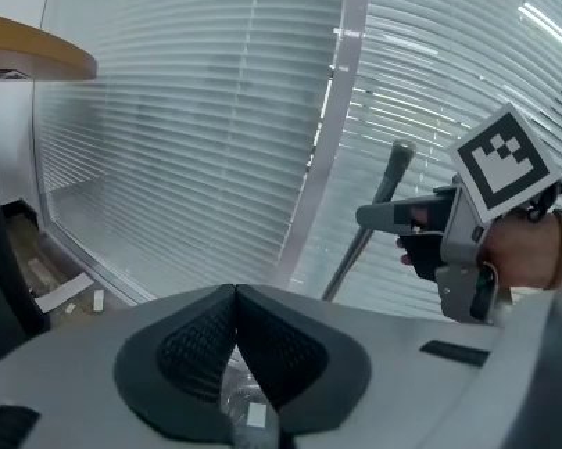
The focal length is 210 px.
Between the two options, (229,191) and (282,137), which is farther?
(229,191)

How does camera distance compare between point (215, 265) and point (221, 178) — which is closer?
point (221, 178)

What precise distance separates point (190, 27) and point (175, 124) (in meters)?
0.185

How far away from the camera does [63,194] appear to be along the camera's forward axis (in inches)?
19.23

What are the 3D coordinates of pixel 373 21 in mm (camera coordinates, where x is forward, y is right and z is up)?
(207, 149, 273)

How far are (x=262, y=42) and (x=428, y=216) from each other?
0.320 meters

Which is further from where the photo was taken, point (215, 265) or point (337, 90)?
point (215, 265)

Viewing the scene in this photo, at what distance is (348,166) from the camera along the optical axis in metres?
0.310

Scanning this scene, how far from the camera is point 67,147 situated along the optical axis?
0.396 metres

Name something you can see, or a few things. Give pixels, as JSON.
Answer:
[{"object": "handle", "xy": [394, 169]}]

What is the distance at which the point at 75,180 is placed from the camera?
0.444m

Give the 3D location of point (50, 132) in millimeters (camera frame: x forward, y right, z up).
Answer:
(381, -740, 268)

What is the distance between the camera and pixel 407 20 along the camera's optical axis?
7.82 inches

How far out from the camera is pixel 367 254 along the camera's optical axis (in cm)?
36.7

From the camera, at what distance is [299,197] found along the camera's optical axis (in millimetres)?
344

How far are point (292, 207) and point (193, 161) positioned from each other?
0.657 feet

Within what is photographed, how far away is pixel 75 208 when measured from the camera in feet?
1.639

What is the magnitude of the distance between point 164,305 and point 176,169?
35.5 centimetres
